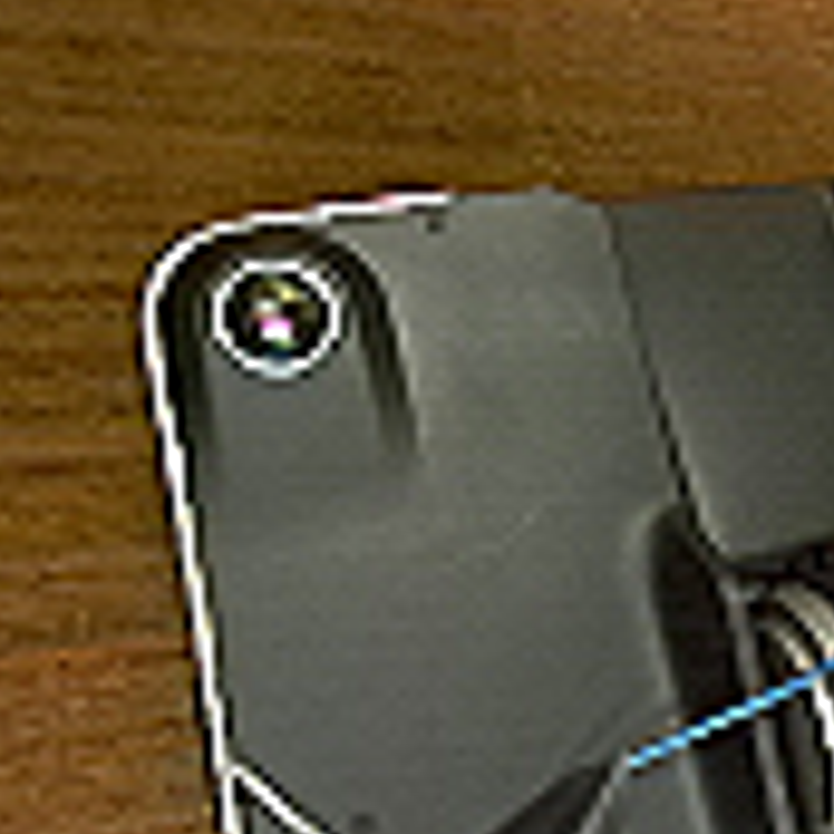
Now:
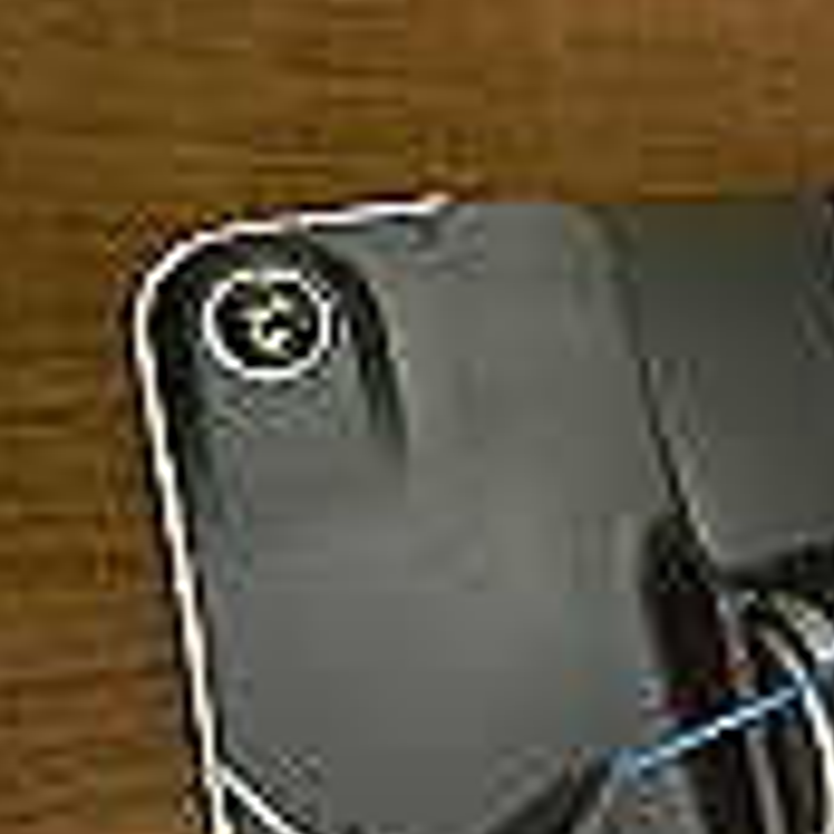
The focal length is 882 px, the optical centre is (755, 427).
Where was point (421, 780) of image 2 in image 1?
[431, 771]
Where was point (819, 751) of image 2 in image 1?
[828, 742]
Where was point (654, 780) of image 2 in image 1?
[664, 770]
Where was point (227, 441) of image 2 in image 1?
[236, 431]
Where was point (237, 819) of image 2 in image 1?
[246, 809]
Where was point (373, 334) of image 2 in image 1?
[382, 326]
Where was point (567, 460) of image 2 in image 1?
[575, 452]
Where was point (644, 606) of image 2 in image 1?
[653, 597]
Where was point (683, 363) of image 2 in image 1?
[691, 356]
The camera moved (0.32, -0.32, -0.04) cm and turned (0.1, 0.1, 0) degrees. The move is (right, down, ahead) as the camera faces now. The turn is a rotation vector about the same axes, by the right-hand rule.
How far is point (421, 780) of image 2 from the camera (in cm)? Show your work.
Match in image 1: (431, 771)
Lens distortion: small
Corrected for the turn = (431, 771) rotated by (-0.1, -0.1, 0) degrees = (429, 773)
Parallax in x = 429 - 421 = 8 px, too small to triangulate
Estimated depth: about 39.4 cm
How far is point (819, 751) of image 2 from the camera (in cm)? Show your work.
Match in image 1: (828, 742)
Lens distortion: small
Corrected for the turn = (828, 742) rotated by (-0.1, -0.1, 0) degrees = (826, 744)
Parallax in x = 826 - 819 = 7 px, too small to triangulate
Estimated depth: about 37.4 cm
